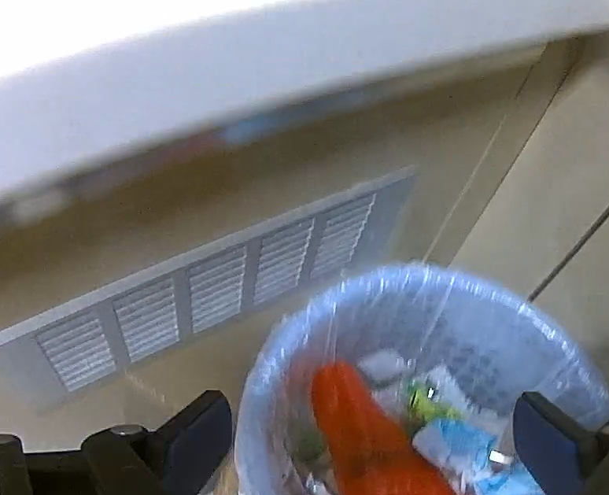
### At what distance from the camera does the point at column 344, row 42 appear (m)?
0.155 m

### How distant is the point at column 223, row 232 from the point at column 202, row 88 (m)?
0.112 m

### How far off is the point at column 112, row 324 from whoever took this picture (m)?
0.256 m

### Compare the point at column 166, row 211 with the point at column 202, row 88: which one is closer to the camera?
The point at column 202, row 88

